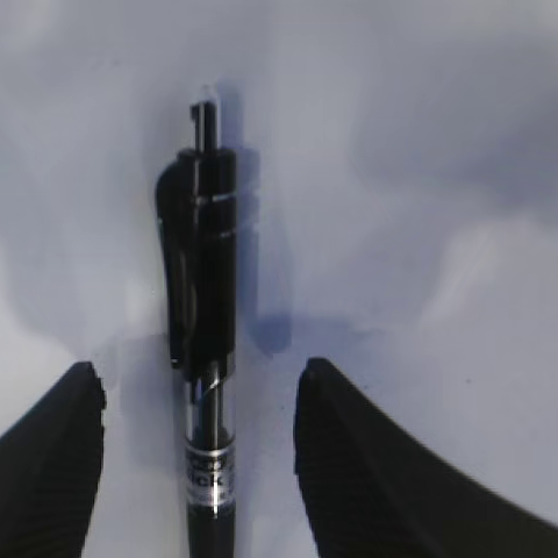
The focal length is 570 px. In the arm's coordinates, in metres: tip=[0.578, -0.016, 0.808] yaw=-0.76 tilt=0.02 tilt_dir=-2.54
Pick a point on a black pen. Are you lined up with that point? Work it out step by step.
Black pen: at (205, 349)
Going straight down, the gripper lands at: (195, 376)
Gap right in the image ≈ 0.002 m
Gap up in the image ≈ 0.006 m
Image right, in the arm's axes = (cos(yaw), sin(yaw)) = (cos(-0.76), sin(-0.76)) = (0.725, -0.689)
Image up, in the arm's axes = (-sin(yaw), cos(yaw)) = (0.689, 0.725)
Move = gap right * image right + gap up * image up = 0.002 * (0.725, -0.689) + 0.006 * (0.689, 0.725) = (0.006, 0.003) m
New position = tip + move = (0.578, -0.016) + (0.006, 0.003) = (0.584, -0.013) m
Distance to move = sqrt(0.006^2 + 0.003^2) = 0.007 m
Lined up (within 0.02 m)? 0.007 < 0.02, so yes
